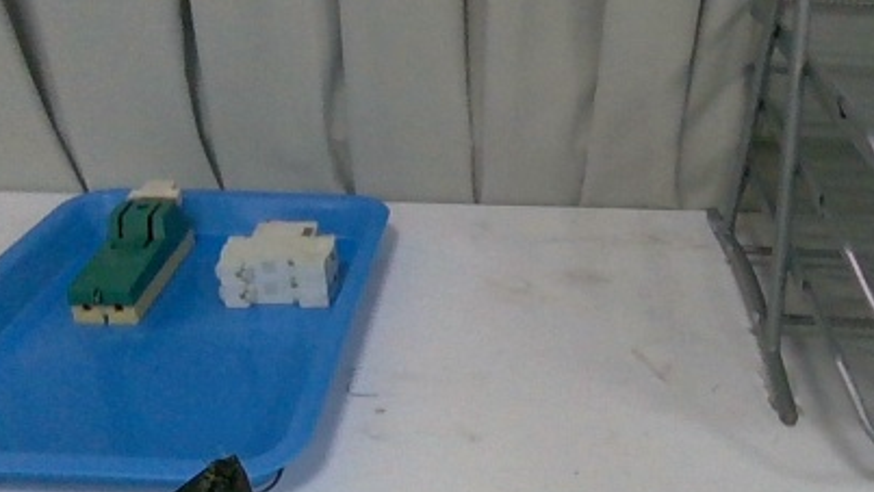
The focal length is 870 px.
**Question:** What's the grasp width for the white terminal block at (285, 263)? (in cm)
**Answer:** 8.2 centimeters

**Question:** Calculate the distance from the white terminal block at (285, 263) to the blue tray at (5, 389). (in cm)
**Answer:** 19.0 centimeters

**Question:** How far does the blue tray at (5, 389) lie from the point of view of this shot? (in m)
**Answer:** 0.536 meters

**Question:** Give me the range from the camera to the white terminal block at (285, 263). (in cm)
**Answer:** 60.3 centimeters

